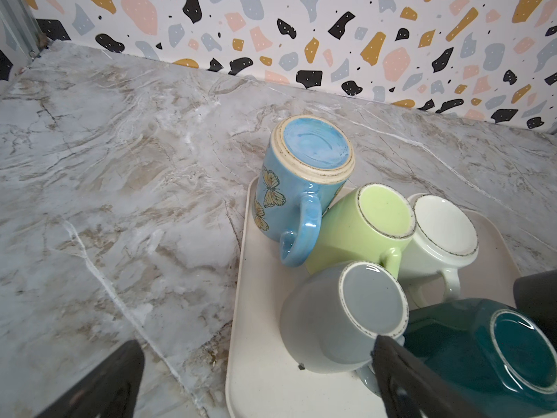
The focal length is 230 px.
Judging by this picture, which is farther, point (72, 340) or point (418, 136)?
point (418, 136)

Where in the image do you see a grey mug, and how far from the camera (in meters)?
(344,318), 0.154 meters

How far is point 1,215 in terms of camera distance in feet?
0.733

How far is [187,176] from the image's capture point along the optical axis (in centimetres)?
30.7

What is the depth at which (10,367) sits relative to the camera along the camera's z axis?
0.549ft

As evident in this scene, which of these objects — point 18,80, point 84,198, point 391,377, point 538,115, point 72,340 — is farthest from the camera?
point 538,115

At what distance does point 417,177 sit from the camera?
424 millimetres

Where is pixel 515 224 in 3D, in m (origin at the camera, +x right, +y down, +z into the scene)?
(0.385, 0.024, 0.419)

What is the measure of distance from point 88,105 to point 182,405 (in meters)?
0.389

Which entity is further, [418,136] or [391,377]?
[418,136]

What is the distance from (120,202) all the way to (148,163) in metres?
0.064

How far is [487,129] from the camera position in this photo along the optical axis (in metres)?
0.574

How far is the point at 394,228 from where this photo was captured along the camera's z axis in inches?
8.05

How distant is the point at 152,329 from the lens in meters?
0.207

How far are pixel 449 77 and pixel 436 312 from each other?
1.781ft

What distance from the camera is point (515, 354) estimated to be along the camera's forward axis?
0.526 ft

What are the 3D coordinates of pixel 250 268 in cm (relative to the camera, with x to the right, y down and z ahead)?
(-3.2, 6.3, 25.9)

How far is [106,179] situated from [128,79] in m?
0.203
